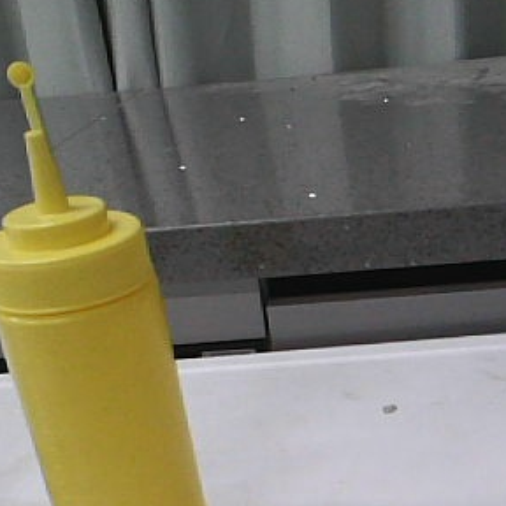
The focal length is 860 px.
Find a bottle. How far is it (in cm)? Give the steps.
Pixel: (76, 306)
Edge pixels: (5, 357), (164, 313)
Size in pixels = sqrt((164 - 5)**2 + (357 - 313)**2) = 165 px
Real size ~ 6.1 cm
Depth = focal length * real size / size in pixels = 860 * 6.1 / 165 = 31.8 cm
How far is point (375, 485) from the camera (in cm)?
44.6
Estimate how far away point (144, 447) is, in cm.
35.1
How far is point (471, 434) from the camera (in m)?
0.481
